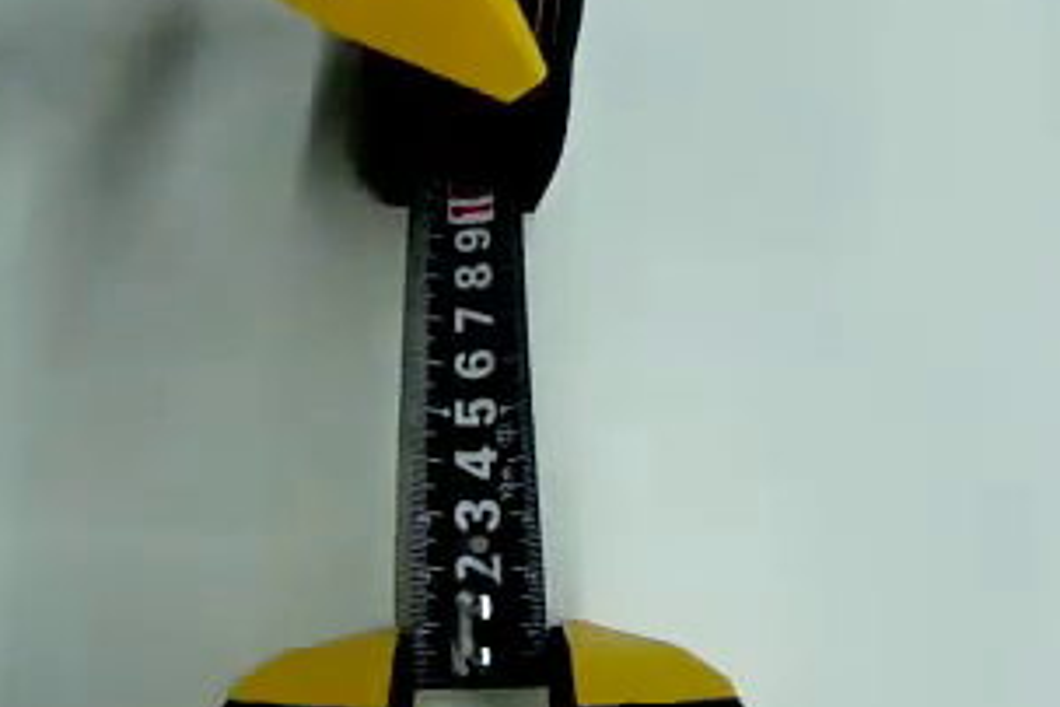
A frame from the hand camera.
(1) Does the tape measure at (474, 589) measure wider than 0.053 metres across?
Solution: no
(2) What's the depth of the tape measure at (474, 589) in this frame? (Unit: m)
Solution: Maybe 0.114 metres.
